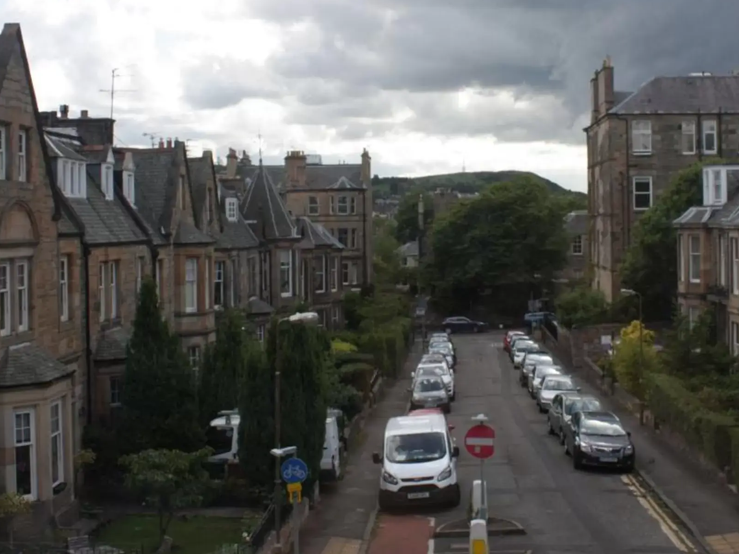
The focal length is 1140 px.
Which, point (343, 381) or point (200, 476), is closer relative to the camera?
point (200, 476)

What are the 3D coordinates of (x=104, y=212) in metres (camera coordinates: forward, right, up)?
(35.23, -8.07, 1.99)

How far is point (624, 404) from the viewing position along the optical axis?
46.4m

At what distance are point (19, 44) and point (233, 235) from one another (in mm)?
24208

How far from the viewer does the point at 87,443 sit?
102 ft

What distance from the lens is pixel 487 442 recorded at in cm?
2220

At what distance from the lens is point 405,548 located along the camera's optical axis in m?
24.4

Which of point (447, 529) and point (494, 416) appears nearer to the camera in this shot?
point (447, 529)

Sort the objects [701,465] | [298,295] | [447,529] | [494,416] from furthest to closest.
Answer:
1. [298,295]
2. [494,416]
3. [701,465]
4. [447,529]

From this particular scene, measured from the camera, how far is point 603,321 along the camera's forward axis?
67.8 metres

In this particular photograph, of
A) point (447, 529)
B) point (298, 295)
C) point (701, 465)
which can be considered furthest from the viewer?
point (298, 295)

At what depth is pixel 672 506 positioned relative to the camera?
89.0 feet

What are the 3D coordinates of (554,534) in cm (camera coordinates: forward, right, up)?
(2477, 399, -553)

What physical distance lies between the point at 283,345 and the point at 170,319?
13.5m

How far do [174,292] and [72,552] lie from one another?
18.2 metres

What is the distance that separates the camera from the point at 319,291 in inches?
2818

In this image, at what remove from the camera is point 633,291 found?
6064 cm

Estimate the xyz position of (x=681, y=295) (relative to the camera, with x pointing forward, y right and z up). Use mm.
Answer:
(51677, 14246, -836)

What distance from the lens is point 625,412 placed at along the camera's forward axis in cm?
4526

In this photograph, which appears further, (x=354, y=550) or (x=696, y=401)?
(x=696, y=401)

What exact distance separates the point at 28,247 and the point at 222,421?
8621 millimetres

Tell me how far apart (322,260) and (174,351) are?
40.4 m

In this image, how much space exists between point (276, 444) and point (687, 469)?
1317 cm
